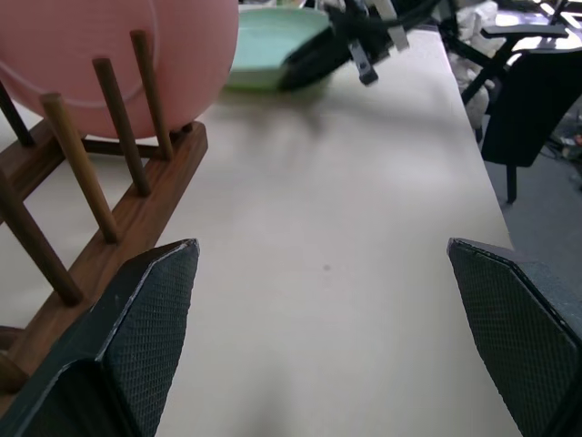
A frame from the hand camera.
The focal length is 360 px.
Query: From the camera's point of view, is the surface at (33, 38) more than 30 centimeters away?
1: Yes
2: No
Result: 2
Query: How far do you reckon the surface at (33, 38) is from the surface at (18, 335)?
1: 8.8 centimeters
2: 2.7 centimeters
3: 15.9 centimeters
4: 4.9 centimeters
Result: 3
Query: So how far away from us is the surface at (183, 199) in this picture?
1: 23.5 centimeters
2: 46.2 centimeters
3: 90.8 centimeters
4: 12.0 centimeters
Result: 1
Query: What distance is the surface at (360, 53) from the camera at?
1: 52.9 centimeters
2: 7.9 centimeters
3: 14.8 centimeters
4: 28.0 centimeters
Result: 4
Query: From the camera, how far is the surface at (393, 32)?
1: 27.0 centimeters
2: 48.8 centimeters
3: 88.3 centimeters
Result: 1
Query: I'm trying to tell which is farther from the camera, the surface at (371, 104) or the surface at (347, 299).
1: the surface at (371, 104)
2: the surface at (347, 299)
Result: 1
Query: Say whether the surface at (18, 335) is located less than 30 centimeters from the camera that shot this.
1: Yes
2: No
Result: 1
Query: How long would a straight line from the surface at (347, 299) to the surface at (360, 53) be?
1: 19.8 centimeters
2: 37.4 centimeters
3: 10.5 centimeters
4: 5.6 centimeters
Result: 1
